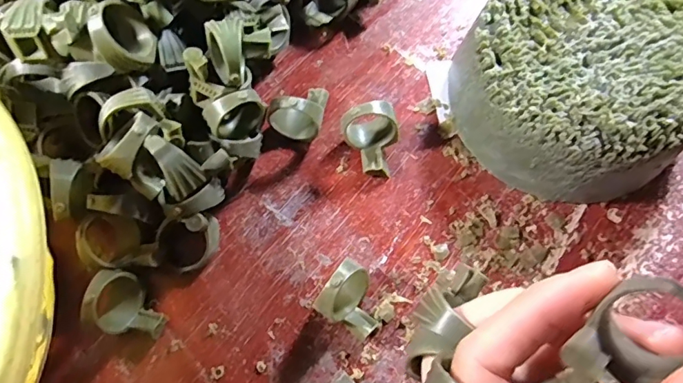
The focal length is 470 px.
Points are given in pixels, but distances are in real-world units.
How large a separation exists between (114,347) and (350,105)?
157mm

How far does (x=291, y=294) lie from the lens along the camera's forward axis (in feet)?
0.690

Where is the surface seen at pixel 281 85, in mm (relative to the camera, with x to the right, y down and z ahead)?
(-31, -55, 246)

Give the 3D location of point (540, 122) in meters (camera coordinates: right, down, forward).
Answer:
(0.080, -0.028, 0.191)

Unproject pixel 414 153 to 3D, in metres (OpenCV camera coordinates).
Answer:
(0.036, -0.019, 0.232)

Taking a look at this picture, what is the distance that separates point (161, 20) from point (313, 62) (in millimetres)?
80

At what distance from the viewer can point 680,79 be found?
191 millimetres

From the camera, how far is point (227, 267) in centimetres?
21.5

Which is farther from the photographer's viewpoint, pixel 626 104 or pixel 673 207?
pixel 673 207

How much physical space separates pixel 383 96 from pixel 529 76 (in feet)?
0.239

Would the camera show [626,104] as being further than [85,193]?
No

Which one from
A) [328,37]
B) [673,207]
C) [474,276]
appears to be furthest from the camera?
[328,37]

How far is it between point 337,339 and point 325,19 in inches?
6.40

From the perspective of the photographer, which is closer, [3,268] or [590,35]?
[3,268]

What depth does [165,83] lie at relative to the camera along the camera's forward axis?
0.218 meters

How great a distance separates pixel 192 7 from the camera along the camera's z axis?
8.28 inches

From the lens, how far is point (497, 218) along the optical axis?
0.721ft

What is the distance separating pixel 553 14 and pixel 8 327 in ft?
0.752

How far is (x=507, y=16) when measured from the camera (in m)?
0.208

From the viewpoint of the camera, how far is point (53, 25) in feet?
0.600

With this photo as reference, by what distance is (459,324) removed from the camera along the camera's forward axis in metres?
0.149

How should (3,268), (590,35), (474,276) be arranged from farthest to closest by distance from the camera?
(590,35) → (474,276) → (3,268)

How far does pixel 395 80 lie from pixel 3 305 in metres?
0.189
